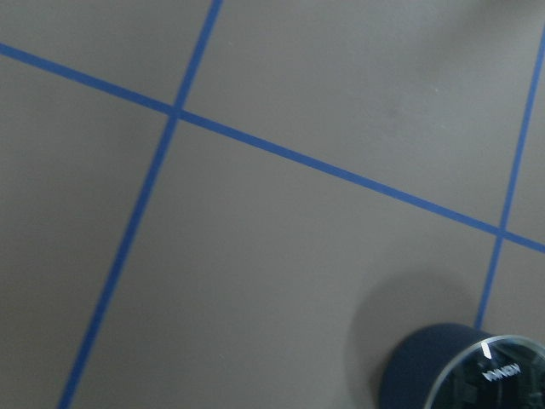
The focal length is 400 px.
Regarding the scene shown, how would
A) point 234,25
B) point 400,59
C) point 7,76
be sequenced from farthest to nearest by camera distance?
point 400,59
point 234,25
point 7,76

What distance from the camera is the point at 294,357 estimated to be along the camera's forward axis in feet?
1.35

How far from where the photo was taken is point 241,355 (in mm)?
398

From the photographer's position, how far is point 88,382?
364 millimetres

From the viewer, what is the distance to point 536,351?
38.3 cm

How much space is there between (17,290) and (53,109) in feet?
0.55

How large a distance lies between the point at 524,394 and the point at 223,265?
34.9 cm

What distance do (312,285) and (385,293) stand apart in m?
0.09

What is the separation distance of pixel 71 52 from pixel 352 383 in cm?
43.7

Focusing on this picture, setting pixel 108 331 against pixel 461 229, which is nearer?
pixel 108 331

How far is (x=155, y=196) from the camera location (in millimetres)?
386

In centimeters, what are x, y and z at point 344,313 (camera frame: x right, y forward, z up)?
(7.8, 42.6, -11.5)

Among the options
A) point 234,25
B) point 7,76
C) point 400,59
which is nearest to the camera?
point 7,76

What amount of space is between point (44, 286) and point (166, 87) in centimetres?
22.0

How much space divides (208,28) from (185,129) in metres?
0.11

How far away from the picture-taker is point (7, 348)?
13.80 inches

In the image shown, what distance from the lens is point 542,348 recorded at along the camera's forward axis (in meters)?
0.38

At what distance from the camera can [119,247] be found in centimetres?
37.6

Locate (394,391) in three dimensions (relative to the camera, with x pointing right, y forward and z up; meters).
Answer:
(0.124, 0.399, -0.188)

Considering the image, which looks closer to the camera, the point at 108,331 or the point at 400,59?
the point at 108,331

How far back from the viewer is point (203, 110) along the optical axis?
1.313ft

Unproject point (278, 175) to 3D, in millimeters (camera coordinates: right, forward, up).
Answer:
(7, 416, 32)

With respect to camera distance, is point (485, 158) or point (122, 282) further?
point (485, 158)
